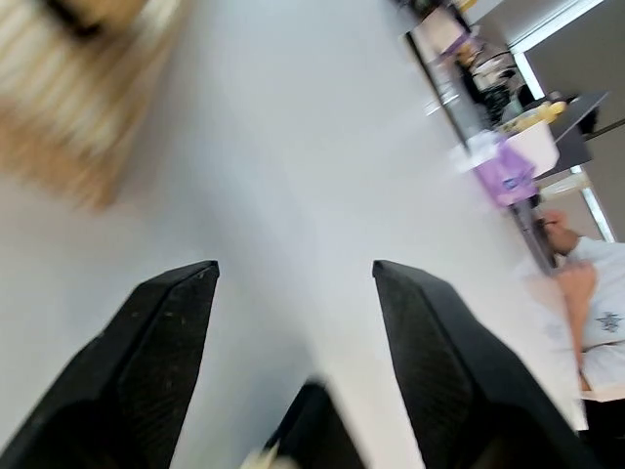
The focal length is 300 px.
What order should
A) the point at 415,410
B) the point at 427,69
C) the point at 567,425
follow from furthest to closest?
the point at 427,69
the point at 415,410
the point at 567,425

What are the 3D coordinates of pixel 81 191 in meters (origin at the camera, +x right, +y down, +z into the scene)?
(-0.069, -0.018, 0.090)

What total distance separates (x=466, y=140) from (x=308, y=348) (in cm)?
57.5

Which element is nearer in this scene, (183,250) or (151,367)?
(151,367)

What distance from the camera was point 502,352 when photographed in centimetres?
5.7

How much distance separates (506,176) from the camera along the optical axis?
1.664 feet

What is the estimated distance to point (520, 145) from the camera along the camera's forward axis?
0.508 m

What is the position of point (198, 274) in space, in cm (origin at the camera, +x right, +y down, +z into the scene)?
(-3.0, 0.6, 8.2)

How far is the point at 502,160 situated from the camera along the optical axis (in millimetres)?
499

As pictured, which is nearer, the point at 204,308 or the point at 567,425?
the point at 567,425

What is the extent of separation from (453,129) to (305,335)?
52.4cm

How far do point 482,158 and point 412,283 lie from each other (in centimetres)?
53.6

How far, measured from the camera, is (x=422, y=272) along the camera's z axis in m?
0.080

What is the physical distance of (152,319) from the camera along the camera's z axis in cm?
6.1

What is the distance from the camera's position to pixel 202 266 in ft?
0.282

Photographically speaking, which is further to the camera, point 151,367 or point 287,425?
point 287,425

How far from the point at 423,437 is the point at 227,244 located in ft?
0.294

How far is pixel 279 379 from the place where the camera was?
11.1 centimetres

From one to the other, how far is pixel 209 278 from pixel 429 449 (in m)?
0.070

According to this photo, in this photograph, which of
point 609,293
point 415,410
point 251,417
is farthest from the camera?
point 609,293

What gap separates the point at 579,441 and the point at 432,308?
0.099ft

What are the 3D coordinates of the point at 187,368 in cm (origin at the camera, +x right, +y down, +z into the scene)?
(-3.2, 3.1, 7.9)

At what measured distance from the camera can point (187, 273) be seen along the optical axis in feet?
0.256
